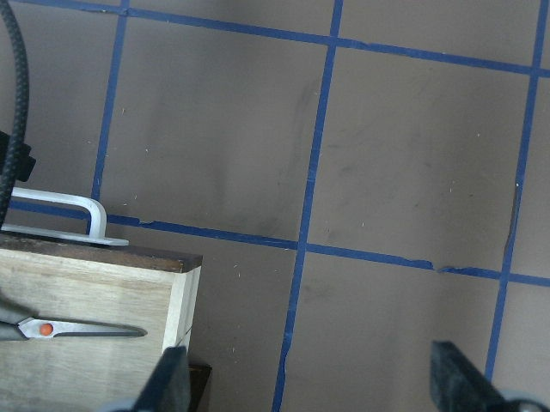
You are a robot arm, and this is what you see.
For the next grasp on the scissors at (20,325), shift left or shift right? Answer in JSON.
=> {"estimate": "left"}
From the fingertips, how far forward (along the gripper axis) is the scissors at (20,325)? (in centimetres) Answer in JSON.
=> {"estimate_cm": 16.4}
